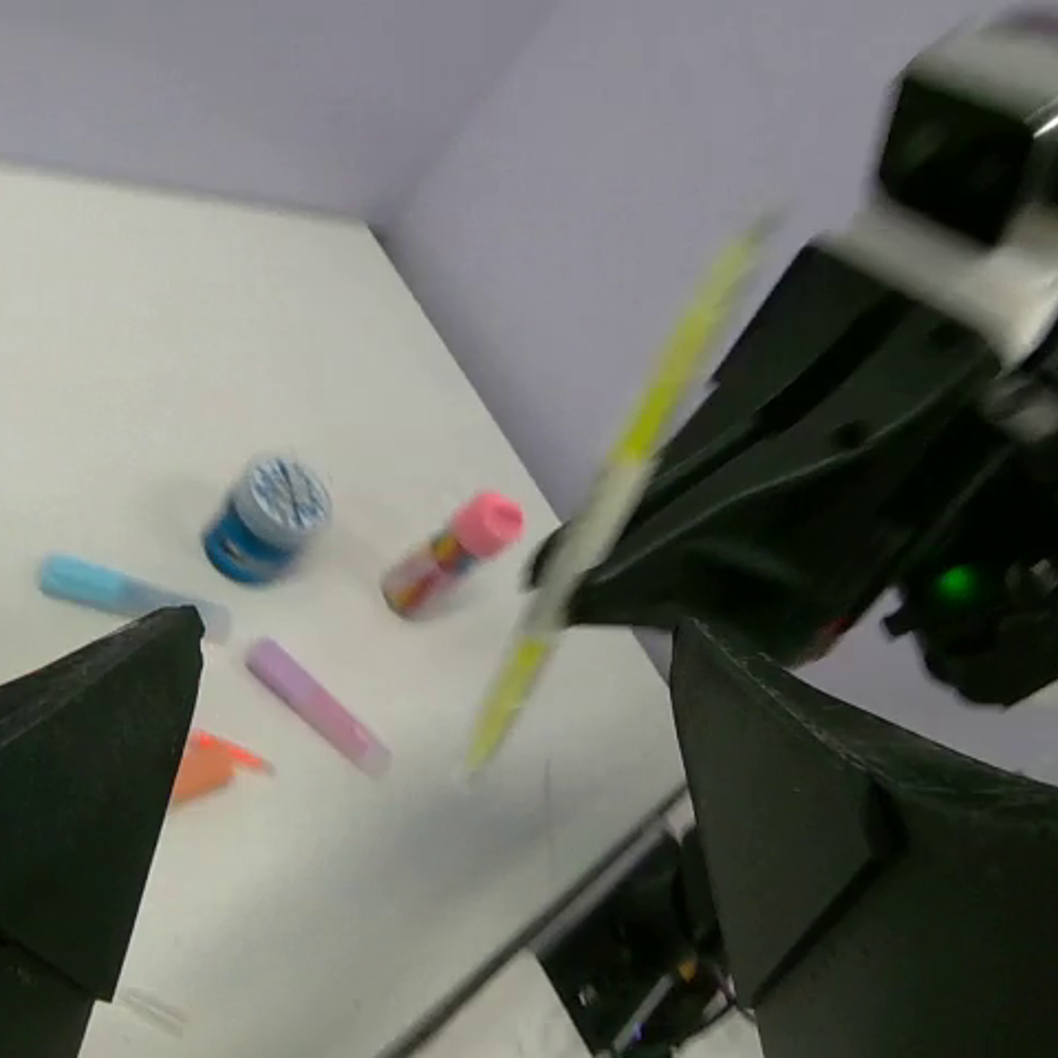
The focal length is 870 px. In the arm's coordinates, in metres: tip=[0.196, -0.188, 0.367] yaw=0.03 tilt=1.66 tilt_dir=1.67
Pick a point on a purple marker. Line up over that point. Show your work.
Purple marker: at (276, 671)
Going straight down, the gripper lands: left of the image
Offset right in the image ≈ 0.114 m
Offset up in the image ≈ 0.244 m
Image right, in the arm's axes = (cos(yaw), sin(yaw)) = (cos(0.03), sin(0.03)) = (1.000, 0.030)
Image up, in the arm's axes = (-sin(yaw), cos(yaw)) = (-0.030, 1.000)
Move = offset right × image right + offset up × image up = 0.114 × (1.000, 0.030) + 0.244 × (-0.030, 1.000) = (0.107, 0.247) m
New position = tip + move = (0.196, -0.188) + (0.107, 0.247) = (0.303, 0.059) m
Length of the move = √(0.107² + 0.247²) = 0.269 m
Lined up already (within 0.02 m)? 0.269 ≥ 0.02, so no
